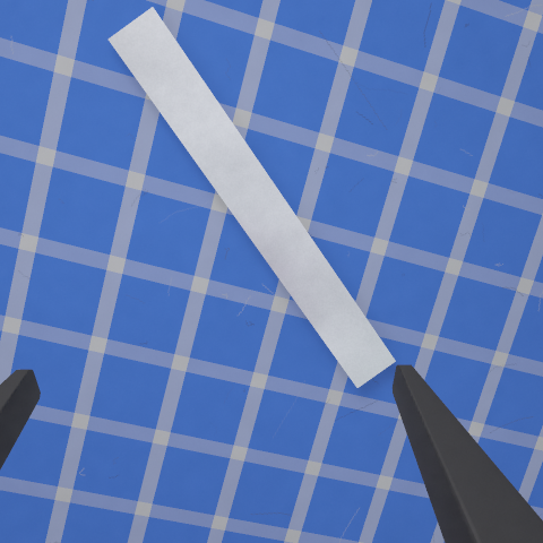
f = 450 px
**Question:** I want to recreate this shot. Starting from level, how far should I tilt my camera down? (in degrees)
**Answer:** Approximately 80 degrees

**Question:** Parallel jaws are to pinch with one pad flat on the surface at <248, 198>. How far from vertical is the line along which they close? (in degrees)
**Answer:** Approximately 0 degrees

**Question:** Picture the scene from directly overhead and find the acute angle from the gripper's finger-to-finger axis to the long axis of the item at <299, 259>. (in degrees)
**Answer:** Approximately 55 degrees

